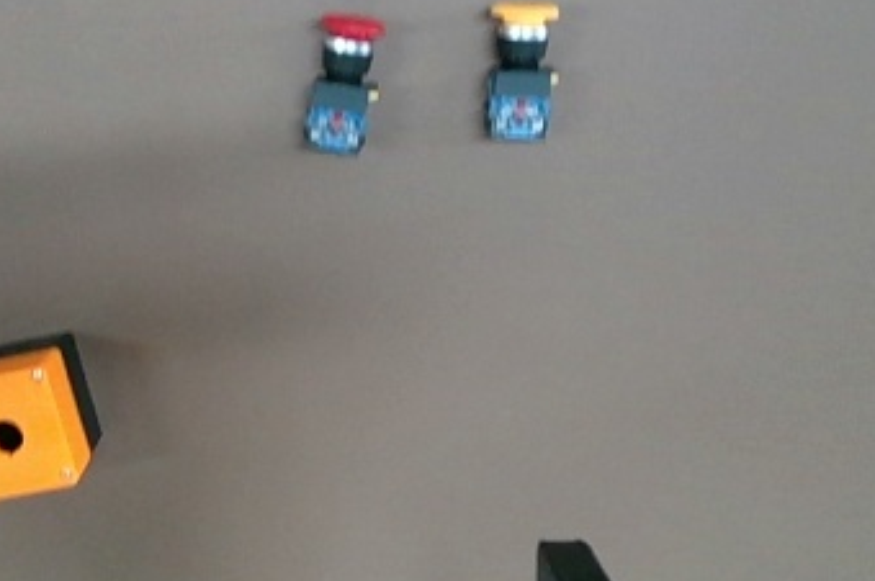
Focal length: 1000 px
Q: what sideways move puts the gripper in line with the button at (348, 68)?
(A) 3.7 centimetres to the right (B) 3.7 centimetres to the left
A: (A)
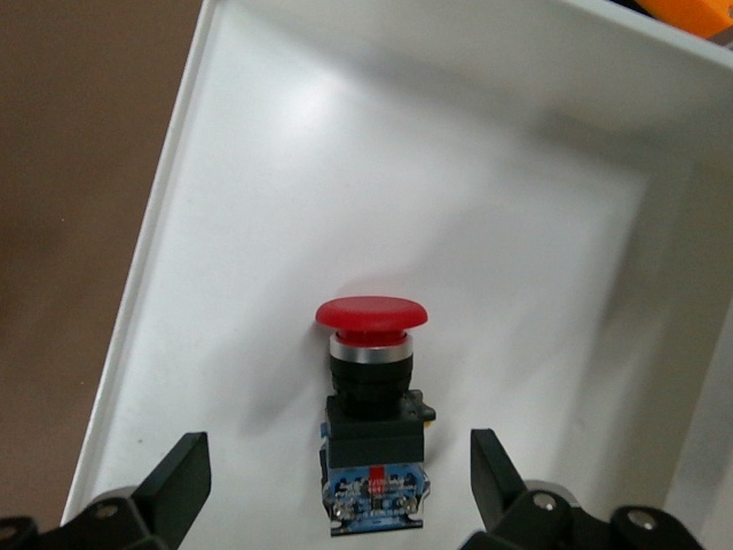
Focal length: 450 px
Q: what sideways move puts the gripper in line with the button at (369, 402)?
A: 1.1 centimetres to the right
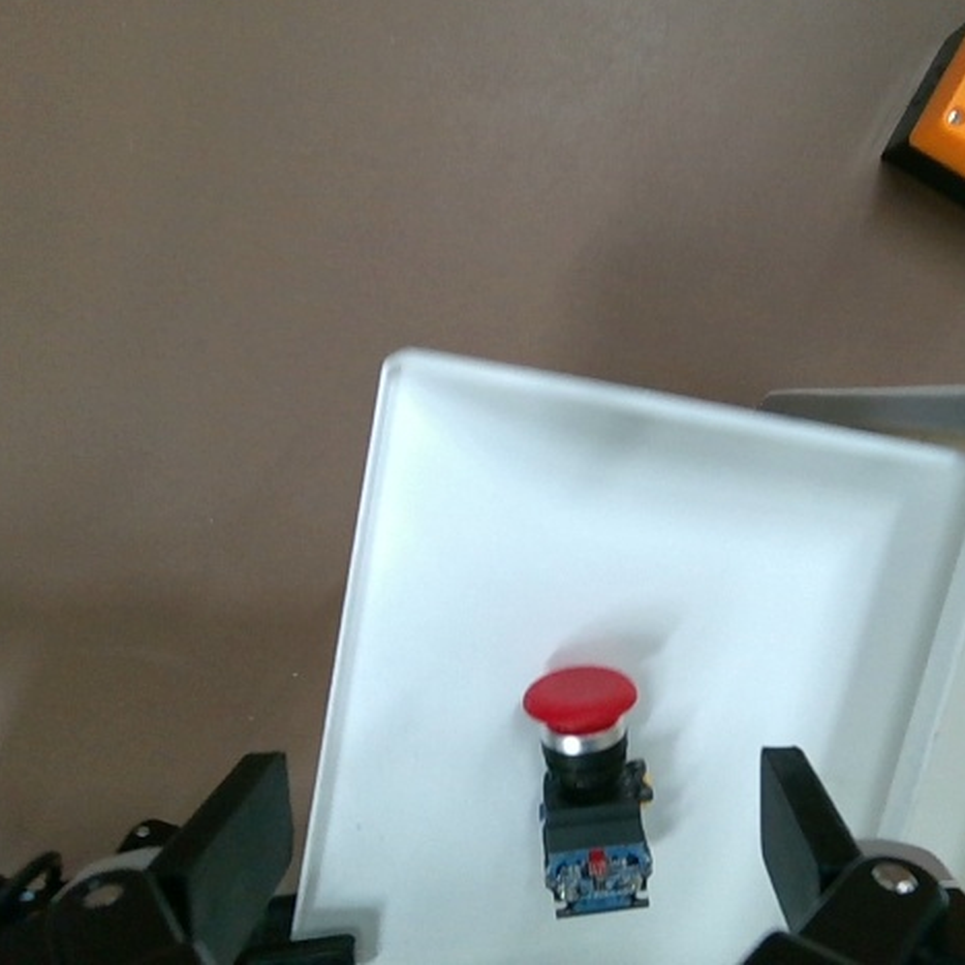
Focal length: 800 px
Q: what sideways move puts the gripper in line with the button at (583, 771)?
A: 1.4 centimetres to the right
